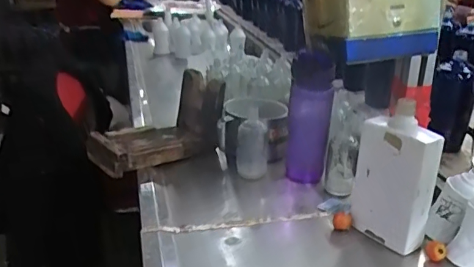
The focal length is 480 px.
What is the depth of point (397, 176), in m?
0.651
